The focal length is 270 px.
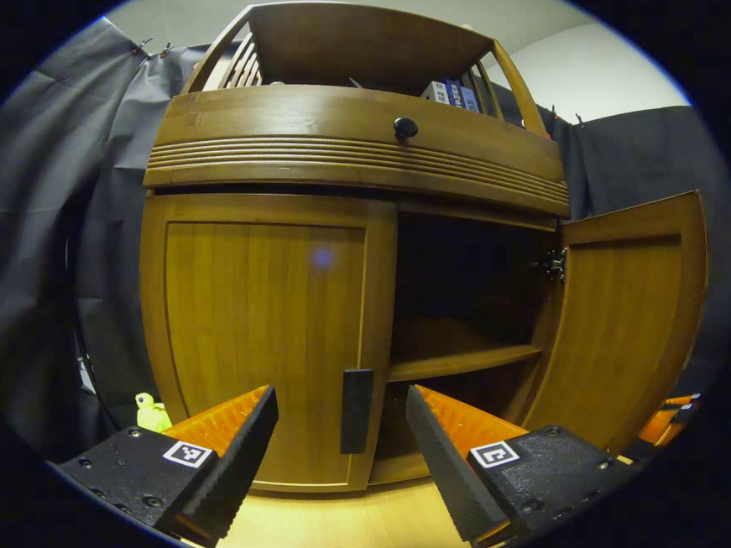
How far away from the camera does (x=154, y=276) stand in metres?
0.213

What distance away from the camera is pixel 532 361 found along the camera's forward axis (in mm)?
360

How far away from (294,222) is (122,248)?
0.536m

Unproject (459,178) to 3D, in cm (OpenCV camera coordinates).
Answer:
(10.5, -11.8, 26.6)

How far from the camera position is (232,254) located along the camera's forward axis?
0.771 ft

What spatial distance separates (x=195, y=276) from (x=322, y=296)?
132 millimetres

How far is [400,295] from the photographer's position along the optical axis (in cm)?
59.8

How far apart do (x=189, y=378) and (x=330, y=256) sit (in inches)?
8.88

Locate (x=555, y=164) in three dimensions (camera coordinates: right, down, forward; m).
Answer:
(0.293, -0.184, 0.300)

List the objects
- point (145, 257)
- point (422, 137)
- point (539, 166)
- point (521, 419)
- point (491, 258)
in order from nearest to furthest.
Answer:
point (145, 257) < point (422, 137) < point (539, 166) < point (521, 419) < point (491, 258)

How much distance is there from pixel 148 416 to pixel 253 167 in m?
0.510

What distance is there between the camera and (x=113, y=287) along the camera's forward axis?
0.426 m

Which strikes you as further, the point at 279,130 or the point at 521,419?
the point at 521,419

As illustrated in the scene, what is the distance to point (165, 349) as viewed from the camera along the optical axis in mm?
221

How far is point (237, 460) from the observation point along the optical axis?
0.069m

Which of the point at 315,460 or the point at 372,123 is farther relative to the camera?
the point at 315,460

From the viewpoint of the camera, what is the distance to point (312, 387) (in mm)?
269

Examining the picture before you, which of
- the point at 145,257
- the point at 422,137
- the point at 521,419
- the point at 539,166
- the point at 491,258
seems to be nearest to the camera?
the point at 145,257

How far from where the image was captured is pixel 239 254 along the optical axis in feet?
0.776

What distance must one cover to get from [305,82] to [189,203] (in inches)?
27.17

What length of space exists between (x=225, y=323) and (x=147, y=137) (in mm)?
670

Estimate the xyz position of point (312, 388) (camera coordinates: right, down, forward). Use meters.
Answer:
(-0.056, 0.146, 0.269)
